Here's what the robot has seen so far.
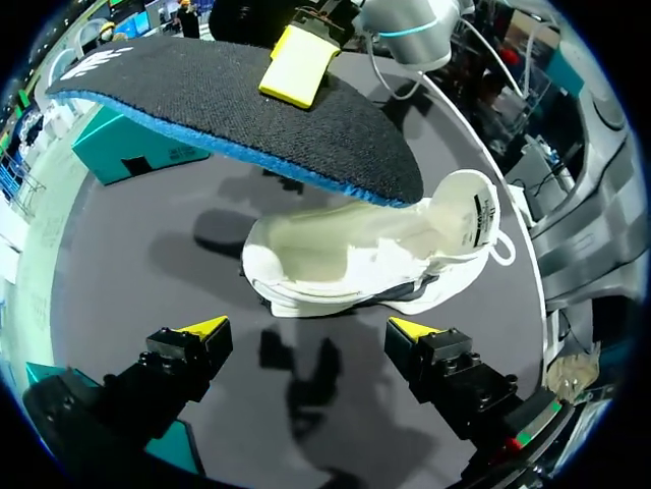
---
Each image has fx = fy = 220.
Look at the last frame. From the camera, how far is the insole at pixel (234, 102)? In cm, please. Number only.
5.6
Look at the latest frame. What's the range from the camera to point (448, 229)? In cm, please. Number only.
15.4
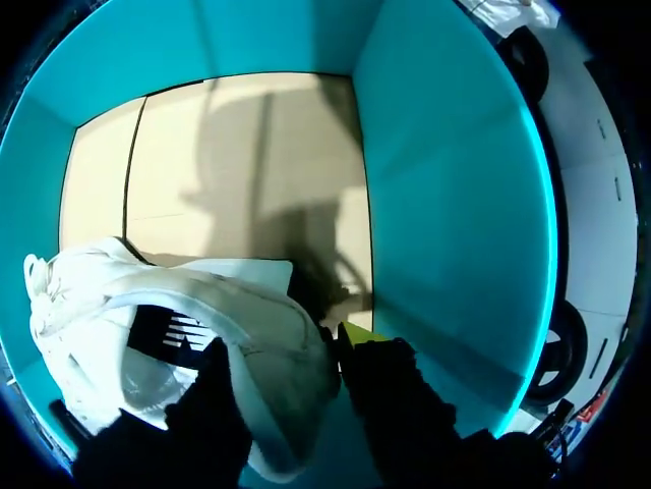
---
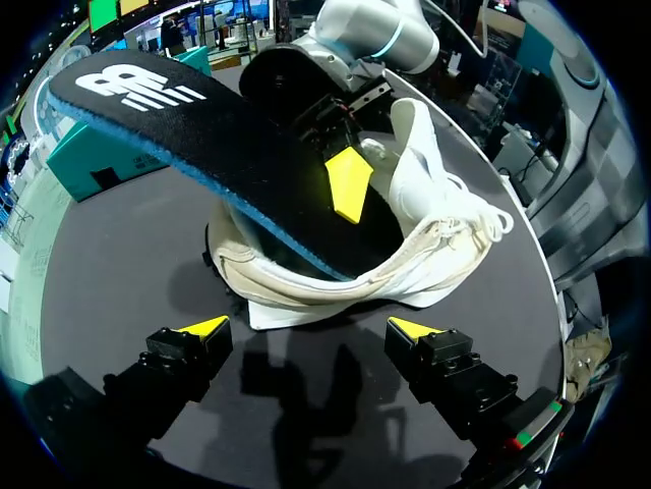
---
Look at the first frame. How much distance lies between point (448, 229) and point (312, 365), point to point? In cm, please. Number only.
19.0
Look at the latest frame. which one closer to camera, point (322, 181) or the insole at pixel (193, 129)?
insole at pixel (193, 129)
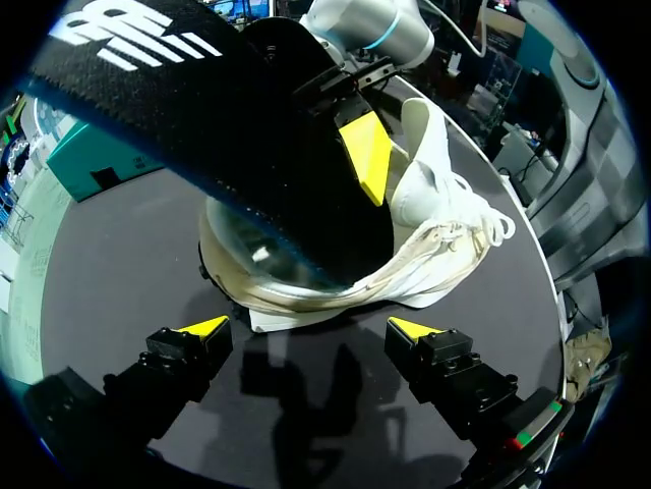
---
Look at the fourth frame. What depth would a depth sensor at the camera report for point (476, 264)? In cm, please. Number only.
16.9
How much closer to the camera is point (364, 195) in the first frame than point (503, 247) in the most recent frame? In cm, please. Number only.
16.2
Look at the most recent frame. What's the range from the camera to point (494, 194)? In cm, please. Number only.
29.2
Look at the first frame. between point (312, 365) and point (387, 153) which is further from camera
point (312, 365)
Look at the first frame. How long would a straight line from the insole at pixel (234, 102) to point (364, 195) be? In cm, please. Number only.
5.5
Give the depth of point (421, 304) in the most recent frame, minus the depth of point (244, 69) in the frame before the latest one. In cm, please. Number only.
5.9
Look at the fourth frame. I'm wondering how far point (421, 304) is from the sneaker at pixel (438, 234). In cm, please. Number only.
9.1
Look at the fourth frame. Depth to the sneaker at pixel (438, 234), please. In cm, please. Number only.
11.7
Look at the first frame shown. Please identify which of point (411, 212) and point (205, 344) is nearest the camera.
point (205, 344)
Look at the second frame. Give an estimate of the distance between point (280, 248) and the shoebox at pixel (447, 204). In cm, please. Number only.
11.3
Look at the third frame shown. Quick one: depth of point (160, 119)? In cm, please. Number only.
5.0
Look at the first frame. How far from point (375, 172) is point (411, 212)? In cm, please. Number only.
11.5
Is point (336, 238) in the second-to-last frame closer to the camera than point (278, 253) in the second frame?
Yes
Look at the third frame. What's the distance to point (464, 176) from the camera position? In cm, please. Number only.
30.1
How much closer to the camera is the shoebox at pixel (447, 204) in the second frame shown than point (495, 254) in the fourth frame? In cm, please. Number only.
14.8
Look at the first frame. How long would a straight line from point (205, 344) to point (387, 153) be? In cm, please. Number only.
11.4
